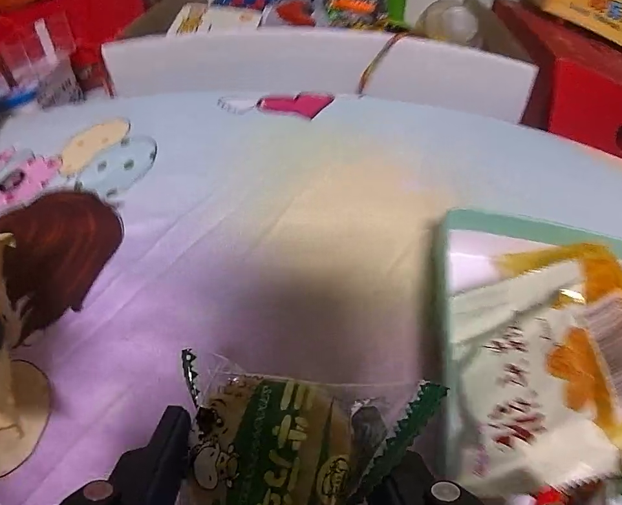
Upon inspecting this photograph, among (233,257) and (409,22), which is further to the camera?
(409,22)

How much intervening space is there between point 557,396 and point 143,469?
0.13 m

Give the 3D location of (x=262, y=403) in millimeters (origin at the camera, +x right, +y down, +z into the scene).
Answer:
(-12, 38, 94)

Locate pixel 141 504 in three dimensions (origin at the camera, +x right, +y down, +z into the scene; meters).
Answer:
(-0.035, 0.052, 0.065)

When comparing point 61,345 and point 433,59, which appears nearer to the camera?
point 61,345

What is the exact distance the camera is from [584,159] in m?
0.28

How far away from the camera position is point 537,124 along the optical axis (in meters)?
0.36

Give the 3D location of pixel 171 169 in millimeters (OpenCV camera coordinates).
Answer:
(-88, -56, 242)

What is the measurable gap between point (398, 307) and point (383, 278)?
0.02 m

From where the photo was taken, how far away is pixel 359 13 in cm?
45.2

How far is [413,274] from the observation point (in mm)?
194

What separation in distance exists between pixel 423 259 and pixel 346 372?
74 mm

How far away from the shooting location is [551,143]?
282 millimetres

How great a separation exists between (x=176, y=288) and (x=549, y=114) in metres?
0.38

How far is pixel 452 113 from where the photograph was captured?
0.30 m

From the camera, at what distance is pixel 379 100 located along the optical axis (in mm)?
300

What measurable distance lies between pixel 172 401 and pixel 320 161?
164 mm

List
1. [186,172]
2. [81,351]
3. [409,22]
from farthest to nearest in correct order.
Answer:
[409,22]
[186,172]
[81,351]

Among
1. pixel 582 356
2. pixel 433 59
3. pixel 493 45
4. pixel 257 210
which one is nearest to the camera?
pixel 582 356

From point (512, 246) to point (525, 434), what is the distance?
10.4 cm

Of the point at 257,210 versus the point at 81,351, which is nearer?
the point at 81,351

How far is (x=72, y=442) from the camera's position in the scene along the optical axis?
0.14 meters

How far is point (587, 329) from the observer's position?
0.12 metres
